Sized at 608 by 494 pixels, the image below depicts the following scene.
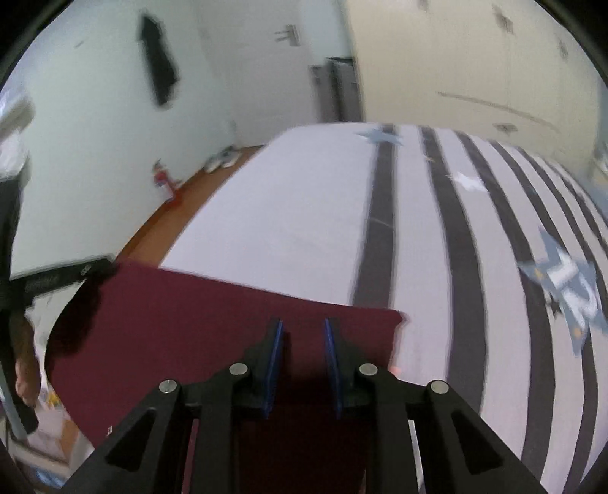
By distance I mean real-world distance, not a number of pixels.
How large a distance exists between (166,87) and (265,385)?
1941 mm

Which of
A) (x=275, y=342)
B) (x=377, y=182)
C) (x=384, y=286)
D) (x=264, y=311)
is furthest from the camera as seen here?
(x=377, y=182)

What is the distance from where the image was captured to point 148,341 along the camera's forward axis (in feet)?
0.522

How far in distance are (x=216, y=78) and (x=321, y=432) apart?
2.280 m

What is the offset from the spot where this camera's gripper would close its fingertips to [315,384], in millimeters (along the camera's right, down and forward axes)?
(5, 34, -3)

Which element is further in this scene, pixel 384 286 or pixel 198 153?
pixel 198 153

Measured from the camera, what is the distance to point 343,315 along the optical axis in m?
0.155

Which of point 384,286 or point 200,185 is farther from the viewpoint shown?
point 200,185

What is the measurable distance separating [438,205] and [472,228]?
0.062 meters

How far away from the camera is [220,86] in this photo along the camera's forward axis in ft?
4.874

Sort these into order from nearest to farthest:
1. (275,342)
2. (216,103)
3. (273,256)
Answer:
(275,342)
(273,256)
(216,103)

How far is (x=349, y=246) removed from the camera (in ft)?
0.874

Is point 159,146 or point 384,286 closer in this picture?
point 384,286

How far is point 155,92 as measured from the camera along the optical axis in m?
1.062

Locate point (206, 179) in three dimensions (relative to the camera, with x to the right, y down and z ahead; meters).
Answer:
(-0.773, -0.674, 1.654)

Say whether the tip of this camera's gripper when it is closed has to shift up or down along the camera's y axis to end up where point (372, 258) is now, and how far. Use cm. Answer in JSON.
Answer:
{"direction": "up", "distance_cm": 4.3}

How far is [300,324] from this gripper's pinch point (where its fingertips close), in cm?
2.7

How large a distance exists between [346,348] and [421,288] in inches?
6.05

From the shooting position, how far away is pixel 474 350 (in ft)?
0.522

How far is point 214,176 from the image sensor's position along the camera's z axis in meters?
1.663

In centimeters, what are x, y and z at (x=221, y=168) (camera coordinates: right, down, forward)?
(-68.5, -78.4, 172.8)

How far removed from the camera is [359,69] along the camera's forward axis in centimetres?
79.5

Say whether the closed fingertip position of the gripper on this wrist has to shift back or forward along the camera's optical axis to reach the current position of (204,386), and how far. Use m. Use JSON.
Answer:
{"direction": "back", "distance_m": 0.057}

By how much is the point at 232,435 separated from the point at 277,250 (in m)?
0.242

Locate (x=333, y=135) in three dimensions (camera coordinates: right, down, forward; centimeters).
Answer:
(7.1, -31.9, 51.3)

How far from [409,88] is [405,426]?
1.225m

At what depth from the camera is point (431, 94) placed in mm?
763
